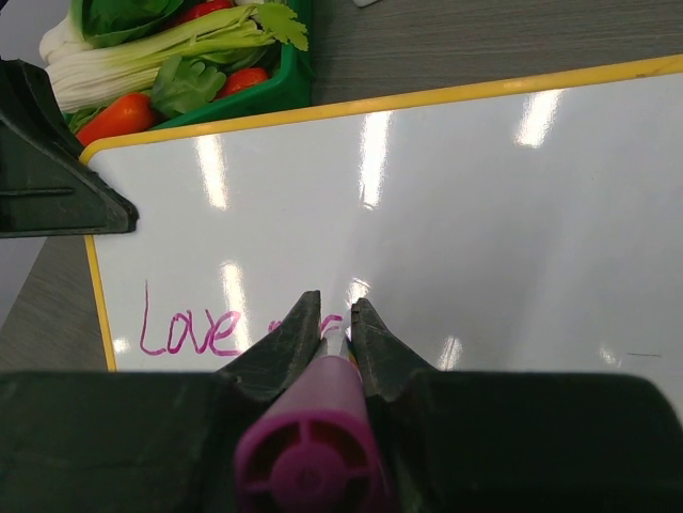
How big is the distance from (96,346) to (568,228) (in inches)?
19.38

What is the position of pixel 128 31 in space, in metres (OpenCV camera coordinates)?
(-0.222, -0.233, 0.428)

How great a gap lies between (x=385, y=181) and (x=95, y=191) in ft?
0.515

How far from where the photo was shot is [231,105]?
0.398 meters

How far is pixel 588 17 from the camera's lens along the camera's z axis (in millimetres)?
324

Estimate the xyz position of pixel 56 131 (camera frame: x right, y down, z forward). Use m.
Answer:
(-0.166, -0.072, 0.240)

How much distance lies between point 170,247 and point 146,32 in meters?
0.336

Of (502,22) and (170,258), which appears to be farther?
(502,22)

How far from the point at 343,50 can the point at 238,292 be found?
0.326 m

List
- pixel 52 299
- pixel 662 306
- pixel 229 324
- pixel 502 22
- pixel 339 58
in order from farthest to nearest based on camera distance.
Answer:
pixel 52 299
pixel 339 58
pixel 502 22
pixel 229 324
pixel 662 306

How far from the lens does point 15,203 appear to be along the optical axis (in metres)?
0.223

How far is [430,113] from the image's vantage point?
16.8 centimetres

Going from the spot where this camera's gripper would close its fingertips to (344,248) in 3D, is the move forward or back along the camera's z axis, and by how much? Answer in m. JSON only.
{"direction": "forward", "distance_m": 0.044}

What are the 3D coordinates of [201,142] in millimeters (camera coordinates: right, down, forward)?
(-70, -56, 206)

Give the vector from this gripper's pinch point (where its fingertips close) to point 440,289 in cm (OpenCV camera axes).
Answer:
(4.5, -0.4, 3.3)

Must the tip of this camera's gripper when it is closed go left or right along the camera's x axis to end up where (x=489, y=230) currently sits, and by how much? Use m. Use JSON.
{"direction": "right", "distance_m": 0.063}

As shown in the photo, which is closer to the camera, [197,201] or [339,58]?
[197,201]

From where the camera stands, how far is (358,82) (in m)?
0.413

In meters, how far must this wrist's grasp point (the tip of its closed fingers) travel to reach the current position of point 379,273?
0.046

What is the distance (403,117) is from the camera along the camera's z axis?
0.565ft

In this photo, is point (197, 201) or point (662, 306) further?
point (197, 201)

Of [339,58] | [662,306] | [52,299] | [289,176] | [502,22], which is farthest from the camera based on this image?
[52,299]

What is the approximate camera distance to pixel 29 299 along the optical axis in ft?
1.854

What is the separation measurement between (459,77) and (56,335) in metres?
0.543

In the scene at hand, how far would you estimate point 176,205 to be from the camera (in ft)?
0.717

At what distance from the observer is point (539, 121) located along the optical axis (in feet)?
0.512

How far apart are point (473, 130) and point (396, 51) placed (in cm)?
28.1
